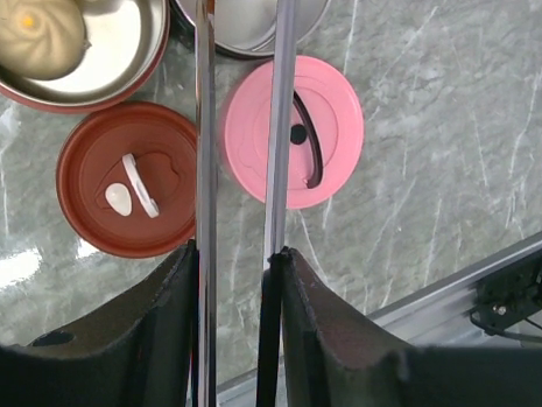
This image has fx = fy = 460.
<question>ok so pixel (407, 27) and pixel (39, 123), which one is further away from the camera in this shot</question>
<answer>pixel (407, 27)</answer>
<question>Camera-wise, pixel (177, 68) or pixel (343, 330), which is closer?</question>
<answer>pixel (343, 330)</answer>
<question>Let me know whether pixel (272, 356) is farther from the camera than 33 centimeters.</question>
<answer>no</answer>
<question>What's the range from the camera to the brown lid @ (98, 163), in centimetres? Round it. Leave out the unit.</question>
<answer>31</answer>
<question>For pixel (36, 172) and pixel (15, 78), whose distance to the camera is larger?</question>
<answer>pixel (36, 172)</answer>
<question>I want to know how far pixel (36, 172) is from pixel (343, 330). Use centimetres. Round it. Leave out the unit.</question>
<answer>30</answer>
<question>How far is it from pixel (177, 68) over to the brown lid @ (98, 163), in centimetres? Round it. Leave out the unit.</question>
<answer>9</answer>
